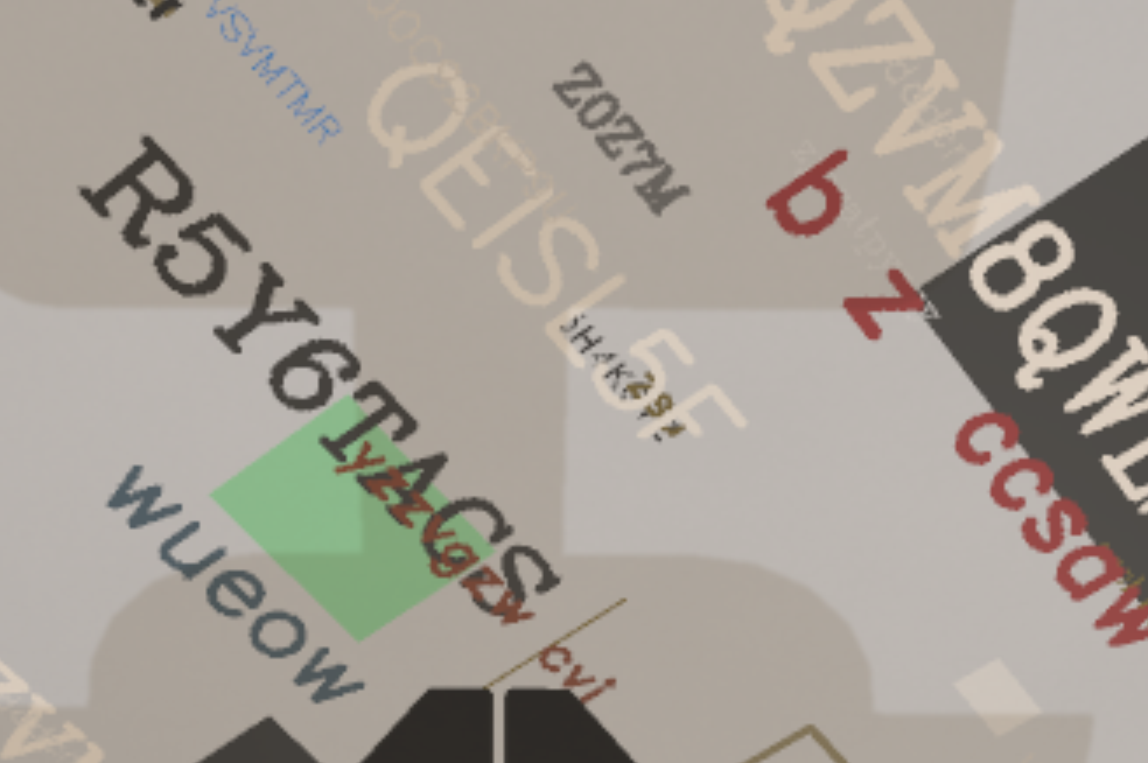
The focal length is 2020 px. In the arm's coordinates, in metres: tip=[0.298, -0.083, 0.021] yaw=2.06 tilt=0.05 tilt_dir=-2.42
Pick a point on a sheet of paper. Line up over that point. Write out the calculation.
Sheet of paper: pixel (414, 330)
Going straight down, the gripper lands at: (505, 442)
Gap right in the image ≈ -0.007 m
Gap up in the image ≈ 0.010 m
Image right, in the arm's axes = (cos(yaw), sin(yaw)) = (cos(2.06), sin(2.06)) = (-0.470, 0.883)
Image up, in the arm's axes = (-sin(yaw), cos(yaw)) = (-0.883, -0.470)
Move = gap right × image right + gap up × image up = -0.007 × (-0.470, 0.883) + 0.010 × (-0.883, -0.470) = (-0.006, -0.011) m
Goal = tip + move = (0.298, -0.083) + (-0.006, -0.011) = (0.292, -0.094) m
Distance to move = √((-0.006)² + (-0.011)²) = 0.013 m
Lined up before the move (within 0.02 m)? 0.013 < 0.02, so yes
